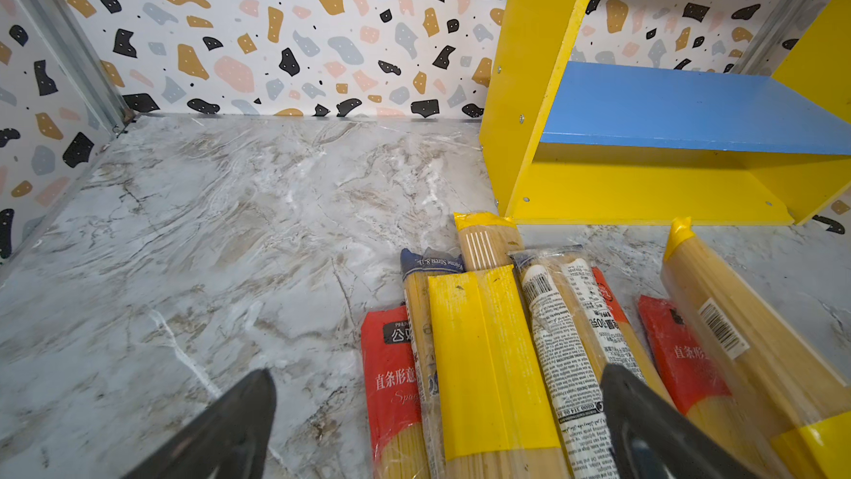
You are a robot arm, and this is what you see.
Q1. gripper needs to line up with the blue board at (618, 105) — move left or right?
A1. right

Q2. What is the camera-frame offset (left/right, up/down, forward/back) of the red pack at (692, 381) relative to the blue board at (618, 105)?
A2. right 0.5 inches, down 11.1 inches and back 4.4 inches

